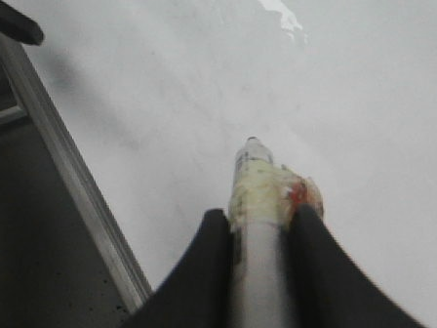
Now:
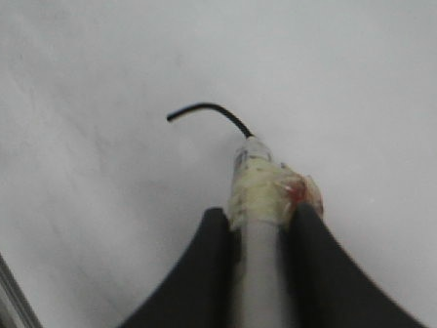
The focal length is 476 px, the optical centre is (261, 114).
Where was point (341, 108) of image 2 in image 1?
out of view
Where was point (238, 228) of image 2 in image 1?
on the gripper
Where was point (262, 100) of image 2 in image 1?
[395, 81]
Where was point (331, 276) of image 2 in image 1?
on the gripper
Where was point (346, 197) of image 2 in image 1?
out of view
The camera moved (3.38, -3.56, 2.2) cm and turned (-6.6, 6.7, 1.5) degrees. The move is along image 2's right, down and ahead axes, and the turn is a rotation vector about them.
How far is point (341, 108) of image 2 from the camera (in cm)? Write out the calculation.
In image 1: out of view, so can't triangulate
Depth by eye: about 18.4 cm
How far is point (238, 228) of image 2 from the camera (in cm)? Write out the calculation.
In image 1: it moves with the camera, so can't triangulate
Depth by eye: about 10.4 cm
